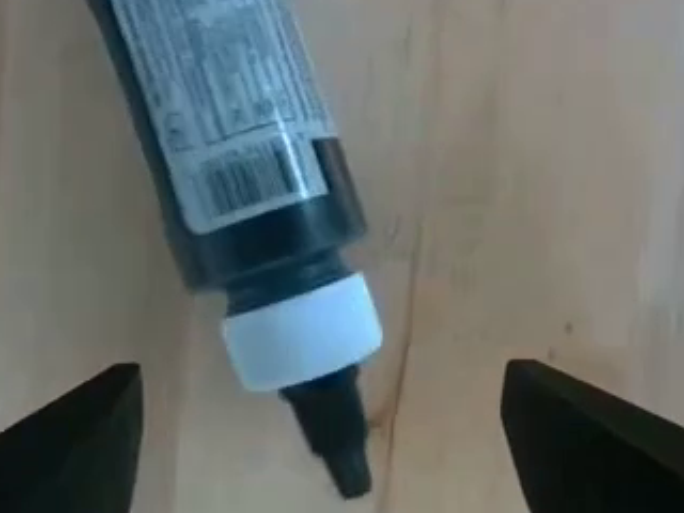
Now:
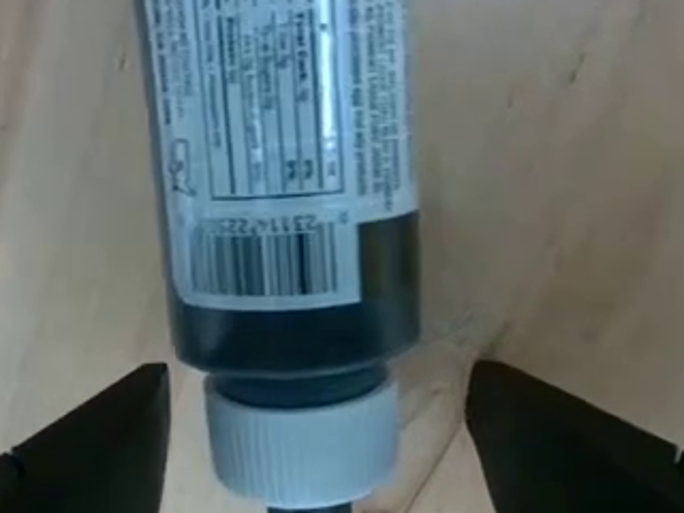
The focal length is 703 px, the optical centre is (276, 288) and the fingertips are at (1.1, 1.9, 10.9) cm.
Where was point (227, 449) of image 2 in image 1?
[244, 351]
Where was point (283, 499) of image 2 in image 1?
[295, 376]
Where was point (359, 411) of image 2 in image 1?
[340, 287]
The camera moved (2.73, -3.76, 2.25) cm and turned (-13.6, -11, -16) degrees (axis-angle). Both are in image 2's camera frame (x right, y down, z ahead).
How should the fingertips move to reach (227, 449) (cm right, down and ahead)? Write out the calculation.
In image 1: (244, 351)
Lens distortion: small
Corrected for the turn = (244, 351) rotated by (13.6, 11, 16) degrees = (386, 192)
Shift in y = 192 - 449 = -257 px
Pixels from centre = 192 - 288 = -96 px
Depth = (focal length × move down - pixels from centre × move ahead) / shift = (703 × (-3.76) - (-96) × 2.25) / (-257) = (-2643.28 - (-216)) / (-257) = -2427.28 / (-257) = 9.4 cm
Right of the camera = (x - centre x) × depth / focal length = (227 - 276) × 9.4 / 703 = -0.7 cm
Down from the camera = (y - centre y) × depth / focal length = (449 - 288) × 9.4 / 703 = 2.2 cm
From the fingertips = (right, down, depth) - fingertips = (-0.7, 2.2, 9.4) - (1.1, 1.9, 10.9) = (-1.8, 0.3, -1.5) cm
Would closing now pinch that exact spot? yes
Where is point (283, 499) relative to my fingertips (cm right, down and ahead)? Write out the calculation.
In image 1: (295, 376)
Lens distortion: small
Corrected for the turn = (295, 376) rotated by (13.6, 11, 16) degrees = (429, 231)
Shift in y = 231 - 499 = -268 px
Pixels from centre = 231 - 288 = -57 px
Depth = (focal length × move down - pixels from centre × move ahead) / shift = (703 × (-3.76) - (-57) × 2.25) / (-268) = (-2643.28 - (-128.25)) / (-268) = -2515.03 / (-268) = 9.4 cm
Right of the camera = (x - centre x) × depth / focal length = (283 - 276) × 9.4 / 703 = 0.1 cm
Down from the camera = (y - centre y) × depth / focal length = (499 - 288) × 9.4 / 703 = 2.8 cm
From the fingertips = (right, down, depth) - fingertips = (0.1, 2.8, 9.4) - (1.1, 1.9, 10.9) = (-1.0, 0.9, -1.5) cm
Would closing now pinch that exact spot? yes
